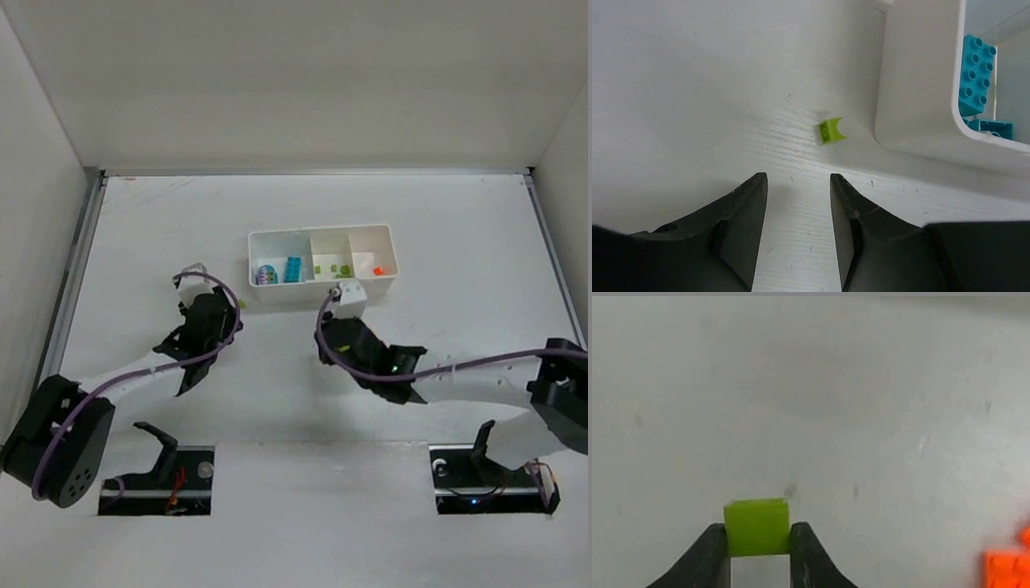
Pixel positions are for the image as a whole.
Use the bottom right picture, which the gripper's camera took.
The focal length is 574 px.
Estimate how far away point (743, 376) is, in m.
0.230
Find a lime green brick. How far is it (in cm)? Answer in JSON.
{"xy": [758, 526], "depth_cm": 13.7}
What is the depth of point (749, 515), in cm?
13.7
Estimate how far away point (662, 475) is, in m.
0.231
